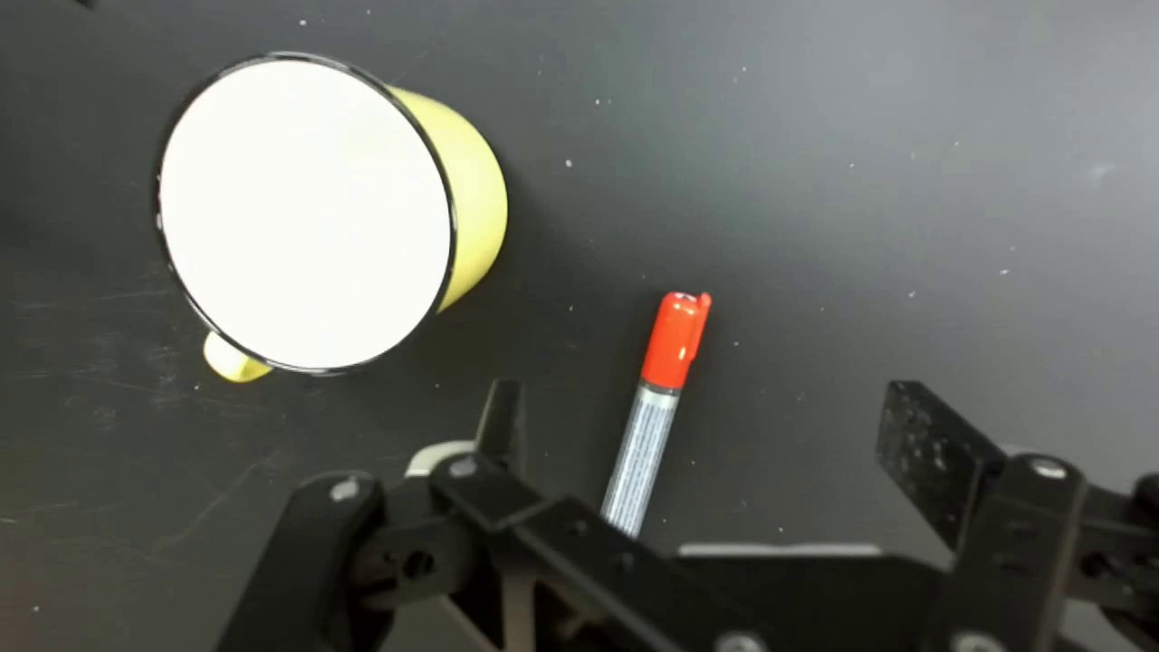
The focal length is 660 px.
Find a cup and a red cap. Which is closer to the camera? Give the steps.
Cup: at (331, 193), depth ≈ 19.5 cm
Red cap: at (677, 329), depth ≈ 26.1 cm
Depths: 19.5 < 26.1
Answer: cup
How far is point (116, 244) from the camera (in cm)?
30.7
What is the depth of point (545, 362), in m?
0.291
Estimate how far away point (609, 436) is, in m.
0.296
